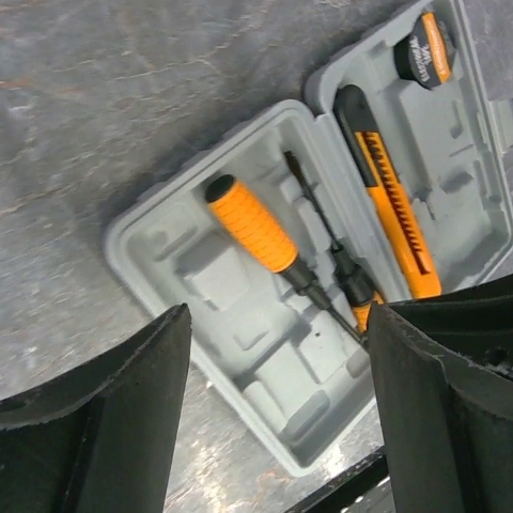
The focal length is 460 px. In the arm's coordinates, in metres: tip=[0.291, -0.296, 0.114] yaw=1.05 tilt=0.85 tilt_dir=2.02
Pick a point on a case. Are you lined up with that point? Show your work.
Case: pixel (279, 358)
Where the gripper would land, going straight down: (174, 261)
Gap right in the picture ≈ 0.061 m
Gap up in the picture ≈ -0.066 m
Picture right, in the arm's axes = (cos(yaw), sin(yaw)) = (cos(1.05), sin(1.05)) = (0.498, 0.867)
Picture up, in the arm's axes = (-sin(yaw), cos(yaw)) = (-0.867, 0.498)
Move = gap right * picture right + gap up * picture up = 0.061 * (0.498, 0.867) + (-0.066) * (-0.867, 0.498) = (0.088, 0.020) m
Target = tip + move = (0.291, -0.296) + (0.088, 0.020) = (0.379, -0.276) m
Length of the move = sqrt(0.088^2 + 0.020^2) = 0.090 m
Lined up (within 0.02 m)? 0.090 >= 0.02, so no
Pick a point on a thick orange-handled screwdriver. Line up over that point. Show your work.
Thick orange-handled screwdriver: pixel (242, 213)
Where the gripper would land, going straight down: (174, 261)
Gap right in the picture ≈ 0.028 m
Gap up in the picture ≈ 0.024 m
Picture right, in the arm's axes = (cos(yaw), sin(yaw)) = (cos(1.05), sin(1.05)) = (0.498, 0.867)
Picture up, in the arm's axes = (-sin(yaw), cos(yaw)) = (-0.867, 0.498)
Move = gap right * picture right + gap up * picture up = 0.028 * (0.498, 0.867) + 0.024 * (-0.867, 0.498) = (-0.007, 0.036) m
Target = tip + move = (0.291, -0.296) + (-0.007, 0.036) = (0.284, -0.260) m
Length of the move = sqrt((-0.007)^2 + 0.036^2) = 0.037 m
Lined up to begin with (within 0.02 m)? 0.037 >= 0.02, so no
